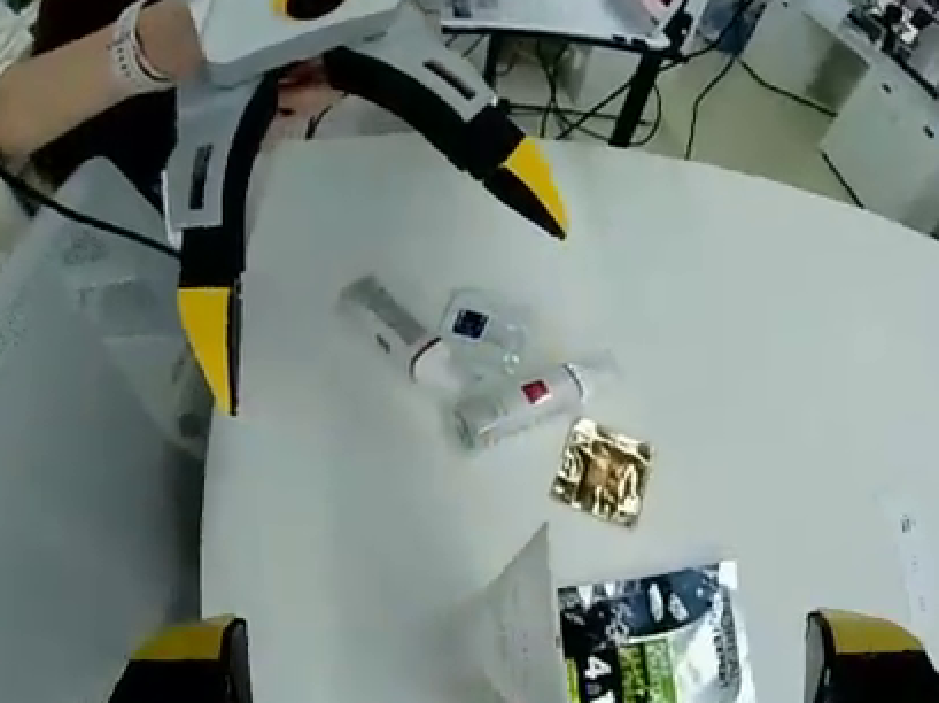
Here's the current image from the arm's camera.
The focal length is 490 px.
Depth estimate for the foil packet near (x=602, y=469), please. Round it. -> 33 cm
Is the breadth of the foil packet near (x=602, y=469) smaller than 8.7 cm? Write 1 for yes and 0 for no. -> 1
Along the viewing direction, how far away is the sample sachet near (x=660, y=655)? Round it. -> 28 cm
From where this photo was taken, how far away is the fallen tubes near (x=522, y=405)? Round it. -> 31 cm
